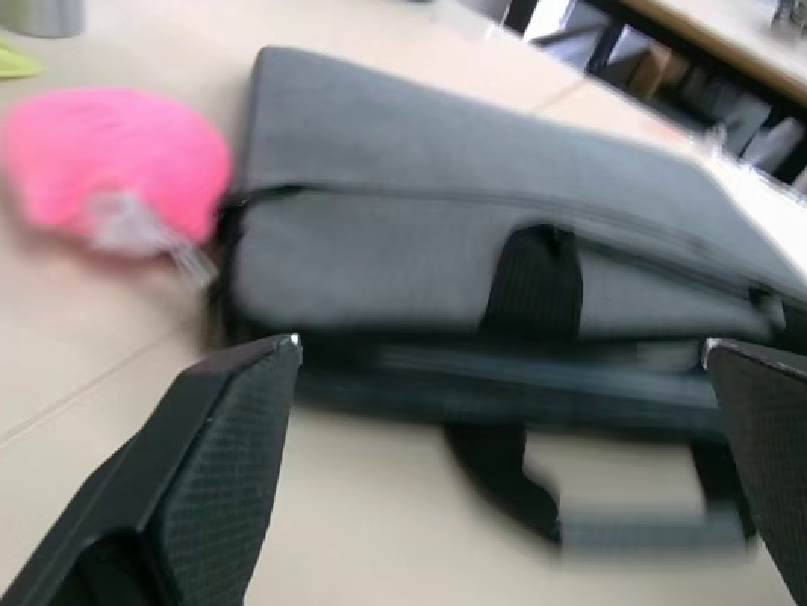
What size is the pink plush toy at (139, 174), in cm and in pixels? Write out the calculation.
True span ≈ 9.6 cm
Edges: (1, 145), (222, 192)
Span in the image = √((222 - 1)² + (192 - 145)²) = 226 px
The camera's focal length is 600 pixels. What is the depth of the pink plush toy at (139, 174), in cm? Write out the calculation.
Distance from the camera = focal length · true span / span in the image = 600 · 9.6 / 226 = 25.5 cm
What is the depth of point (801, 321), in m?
0.28
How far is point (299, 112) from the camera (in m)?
0.33
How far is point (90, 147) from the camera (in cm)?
25.0
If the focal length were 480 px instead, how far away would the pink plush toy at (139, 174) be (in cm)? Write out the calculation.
Distance from the camera = focal length · true span / span in the image = 480 · 9.6 / 226 = 20.4 cm
